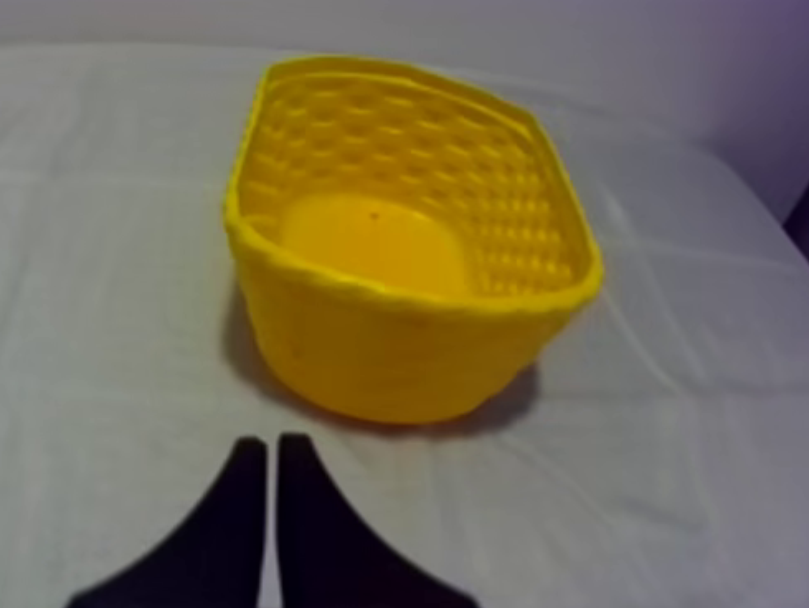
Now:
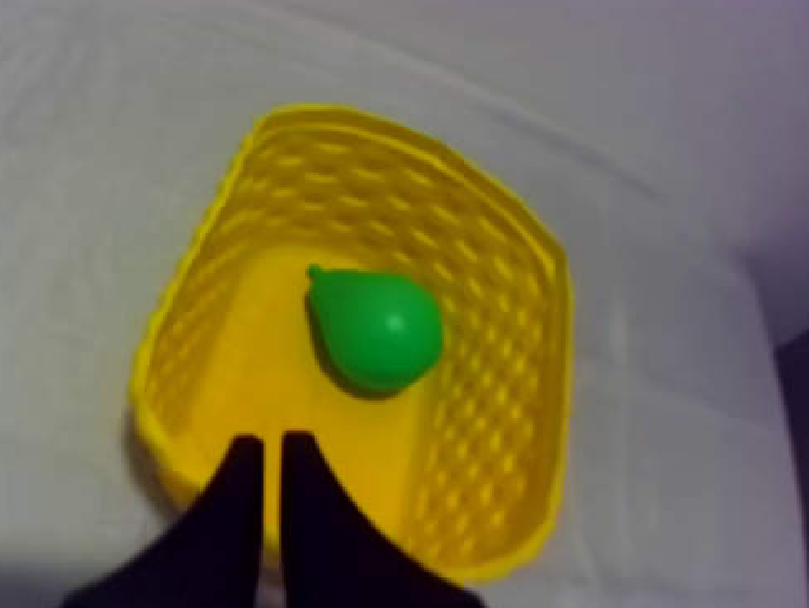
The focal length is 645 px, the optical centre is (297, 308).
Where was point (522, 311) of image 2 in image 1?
[518, 174]
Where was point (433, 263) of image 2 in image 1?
[435, 172]
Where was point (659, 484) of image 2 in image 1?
[701, 319]
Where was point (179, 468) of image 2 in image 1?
[285, 261]
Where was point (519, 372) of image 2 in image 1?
[532, 211]
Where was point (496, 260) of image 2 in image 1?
[483, 147]
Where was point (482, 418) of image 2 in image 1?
[518, 261]
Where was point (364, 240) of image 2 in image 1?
[374, 174]
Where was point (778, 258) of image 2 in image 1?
[739, 141]
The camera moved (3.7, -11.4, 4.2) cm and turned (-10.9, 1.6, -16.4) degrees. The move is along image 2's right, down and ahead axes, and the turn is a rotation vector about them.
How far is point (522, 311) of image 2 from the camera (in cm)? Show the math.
Match in image 1: (518, 174)
Lens distortion: too large to triangulate
Depth: about 32.3 cm
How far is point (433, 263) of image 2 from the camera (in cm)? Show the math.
Match in image 1: (435, 172)
Lens distortion: small
With the camera's turn undone = (435, 172) rotated by (10.9, -1.6, 16.4) degrees = (476, 85)
Disparity in y = 85 - 263 = -178 px
Pixels from centre = 85 - 308 = -223 px
Depth = (focal length * move down - pixels from centre * move ahead) / disparity = (645 * (-11.4) - (-223) * 4.2) / (-178) = (-7353 - (-936.6)) / (-178) = -6416.4 / (-178) = 36.0 cm
